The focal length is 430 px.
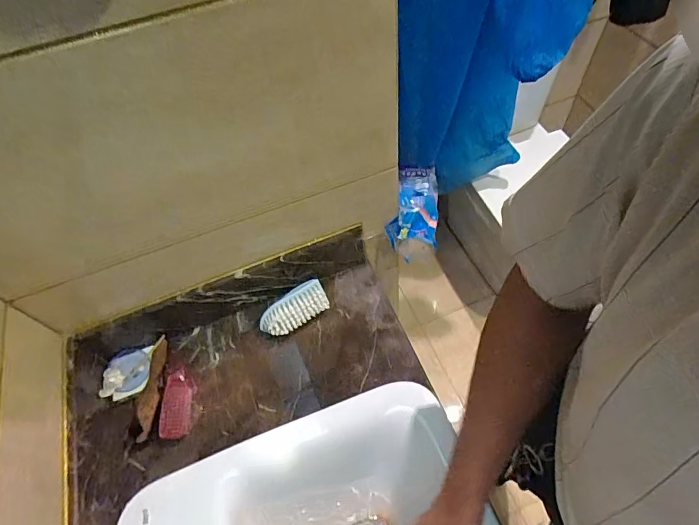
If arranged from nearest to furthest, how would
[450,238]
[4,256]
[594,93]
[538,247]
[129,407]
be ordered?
[538,247] < [4,256] < [129,407] < [450,238] < [594,93]

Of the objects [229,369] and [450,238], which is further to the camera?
[450,238]

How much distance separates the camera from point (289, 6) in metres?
0.490

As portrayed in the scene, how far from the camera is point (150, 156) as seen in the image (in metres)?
0.553

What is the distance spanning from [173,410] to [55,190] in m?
0.396

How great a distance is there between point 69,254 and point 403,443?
0.534 meters

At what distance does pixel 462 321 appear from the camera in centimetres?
153.3

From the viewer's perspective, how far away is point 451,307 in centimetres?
153.5

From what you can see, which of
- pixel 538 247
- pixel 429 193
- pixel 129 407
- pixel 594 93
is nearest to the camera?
pixel 538 247

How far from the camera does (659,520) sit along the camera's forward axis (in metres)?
0.257

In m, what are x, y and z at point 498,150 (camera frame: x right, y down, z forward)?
(0.410, -0.306, 1.160)

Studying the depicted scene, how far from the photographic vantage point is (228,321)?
2.691 feet

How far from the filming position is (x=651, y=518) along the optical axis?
0.867 ft

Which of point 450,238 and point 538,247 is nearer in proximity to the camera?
point 538,247

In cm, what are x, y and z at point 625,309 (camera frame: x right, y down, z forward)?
(16.8, 2.9, 25.6)

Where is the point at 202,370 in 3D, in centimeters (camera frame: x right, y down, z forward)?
(-25.9, 19.2, 77.2)

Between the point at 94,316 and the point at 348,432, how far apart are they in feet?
1.467

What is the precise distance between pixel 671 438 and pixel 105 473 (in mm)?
715

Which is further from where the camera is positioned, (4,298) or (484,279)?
(484,279)

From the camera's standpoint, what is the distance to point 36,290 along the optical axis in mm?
623

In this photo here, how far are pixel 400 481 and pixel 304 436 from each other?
0.150 metres

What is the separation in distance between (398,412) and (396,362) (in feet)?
0.447

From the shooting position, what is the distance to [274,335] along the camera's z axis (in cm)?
76.6
